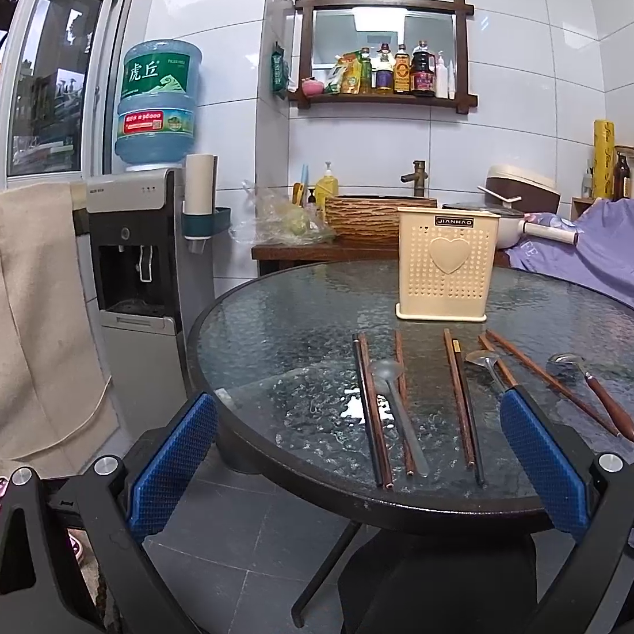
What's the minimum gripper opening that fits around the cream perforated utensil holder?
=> approx. 13.2 centimetres
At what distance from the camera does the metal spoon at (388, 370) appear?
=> approx. 34.1 centimetres
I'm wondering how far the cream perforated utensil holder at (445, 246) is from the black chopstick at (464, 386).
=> approx. 21.0 centimetres
